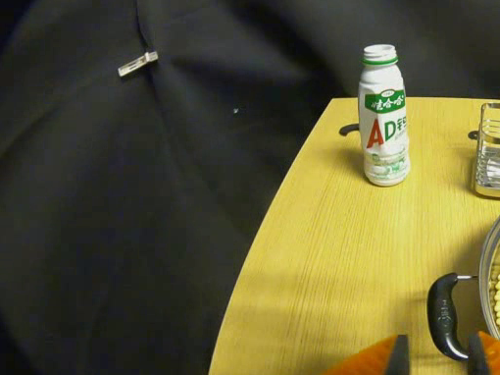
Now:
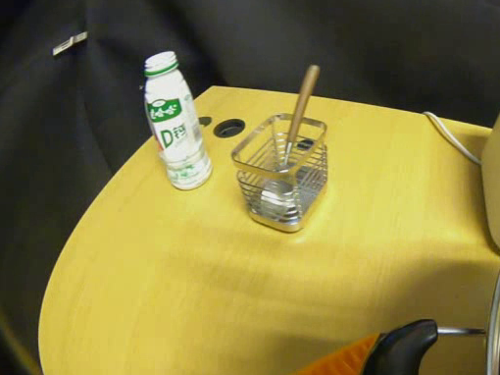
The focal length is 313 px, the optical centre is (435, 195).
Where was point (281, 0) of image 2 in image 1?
[396, 11]
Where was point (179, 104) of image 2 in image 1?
[405, 95]
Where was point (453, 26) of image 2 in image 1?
out of view
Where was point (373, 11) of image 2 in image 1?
[481, 18]
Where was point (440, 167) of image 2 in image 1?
out of view
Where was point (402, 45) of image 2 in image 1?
out of view
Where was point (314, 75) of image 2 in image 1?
out of view
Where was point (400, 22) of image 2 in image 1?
out of view
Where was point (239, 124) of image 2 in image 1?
hidden
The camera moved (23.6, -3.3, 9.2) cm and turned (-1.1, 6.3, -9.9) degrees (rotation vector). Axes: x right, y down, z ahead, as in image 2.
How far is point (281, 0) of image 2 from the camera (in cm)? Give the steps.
Match in image 1: (396, 11)
Lens distortion: too large to triangulate
Depth by eye ≈ 44.8 cm
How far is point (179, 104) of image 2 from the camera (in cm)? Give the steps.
Match in image 1: (405, 95)
Lens distortion: too large to triangulate
Depth by eye ≈ 25.4 cm
